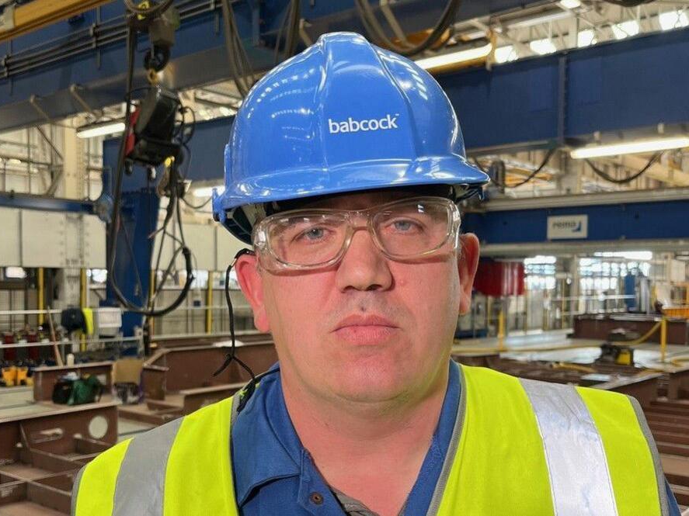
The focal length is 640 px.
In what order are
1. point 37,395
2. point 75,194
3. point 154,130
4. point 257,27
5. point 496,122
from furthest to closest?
point 75,194 → point 37,395 → point 496,122 → point 257,27 → point 154,130

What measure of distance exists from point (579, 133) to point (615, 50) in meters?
0.71

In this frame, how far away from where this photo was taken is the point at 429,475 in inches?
51.6

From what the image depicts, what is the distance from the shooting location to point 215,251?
15936mm

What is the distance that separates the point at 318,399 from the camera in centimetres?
127

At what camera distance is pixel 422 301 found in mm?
1221

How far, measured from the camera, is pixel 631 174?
25.1 meters

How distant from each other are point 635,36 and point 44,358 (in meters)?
10.6

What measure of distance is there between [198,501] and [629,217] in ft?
30.7

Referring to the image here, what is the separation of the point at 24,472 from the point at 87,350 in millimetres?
6342

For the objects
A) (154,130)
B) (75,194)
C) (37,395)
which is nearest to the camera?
(154,130)

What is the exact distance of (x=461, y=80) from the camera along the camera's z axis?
19.7ft

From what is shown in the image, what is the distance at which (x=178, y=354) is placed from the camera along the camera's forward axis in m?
8.48

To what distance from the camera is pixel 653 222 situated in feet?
30.6

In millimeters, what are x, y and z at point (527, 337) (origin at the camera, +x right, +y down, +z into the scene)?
(5453, 2369, 19242)

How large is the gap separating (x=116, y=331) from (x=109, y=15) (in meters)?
6.45

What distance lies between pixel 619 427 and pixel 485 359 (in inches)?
341

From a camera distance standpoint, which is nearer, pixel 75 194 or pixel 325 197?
pixel 325 197

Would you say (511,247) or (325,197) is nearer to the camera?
(325,197)

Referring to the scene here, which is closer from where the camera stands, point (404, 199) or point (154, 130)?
point (404, 199)

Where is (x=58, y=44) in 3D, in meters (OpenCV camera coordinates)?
(-2.76, -2.06, 6.12)

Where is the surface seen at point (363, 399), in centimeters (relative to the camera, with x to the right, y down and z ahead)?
(4, 26, 118)

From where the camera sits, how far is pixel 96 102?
628cm
